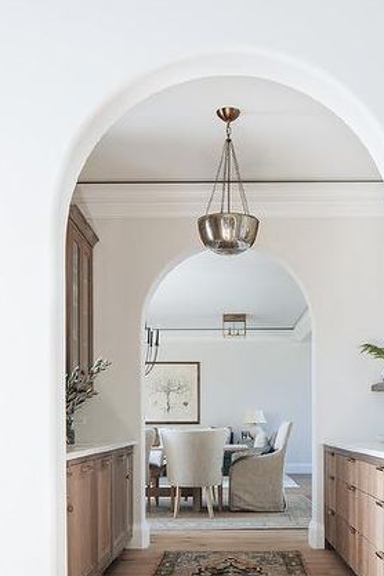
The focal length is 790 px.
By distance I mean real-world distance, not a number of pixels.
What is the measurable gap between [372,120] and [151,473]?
6290 mm

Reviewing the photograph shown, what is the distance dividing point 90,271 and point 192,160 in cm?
120

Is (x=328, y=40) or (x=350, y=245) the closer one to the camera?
(x=328, y=40)

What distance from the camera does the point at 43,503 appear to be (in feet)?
9.92

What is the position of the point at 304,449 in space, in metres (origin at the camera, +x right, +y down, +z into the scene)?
(1.99, 2.86, 13.66)

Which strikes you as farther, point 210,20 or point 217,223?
point 217,223

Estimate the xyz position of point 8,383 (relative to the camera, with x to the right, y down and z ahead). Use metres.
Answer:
(-0.71, 0.37, 3.07)

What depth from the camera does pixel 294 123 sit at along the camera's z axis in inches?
185

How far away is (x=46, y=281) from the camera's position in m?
3.09

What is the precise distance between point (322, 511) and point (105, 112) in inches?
148

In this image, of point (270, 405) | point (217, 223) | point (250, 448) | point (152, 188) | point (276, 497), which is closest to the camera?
point (217, 223)

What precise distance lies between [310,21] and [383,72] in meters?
0.35

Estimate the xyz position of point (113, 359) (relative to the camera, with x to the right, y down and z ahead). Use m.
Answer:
(-0.61, 0.56, 6.12)

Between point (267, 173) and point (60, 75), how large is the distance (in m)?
2.81

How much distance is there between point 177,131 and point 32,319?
2191 millimetres

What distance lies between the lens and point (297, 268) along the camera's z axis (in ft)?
19.9

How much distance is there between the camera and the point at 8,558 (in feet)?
9.84

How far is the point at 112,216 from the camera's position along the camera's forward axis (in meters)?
6.18

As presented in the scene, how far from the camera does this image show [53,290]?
10.2ft

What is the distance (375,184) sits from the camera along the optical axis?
5913 mm

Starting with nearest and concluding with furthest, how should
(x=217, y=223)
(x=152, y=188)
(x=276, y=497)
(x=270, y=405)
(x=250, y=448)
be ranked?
(x=217, y=223)
(x=152, y=188)
(x=276, y=497)
(x=250, y=448)
(x=270, y=405)

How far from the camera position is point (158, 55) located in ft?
10.2

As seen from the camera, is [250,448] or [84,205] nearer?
[84,205]
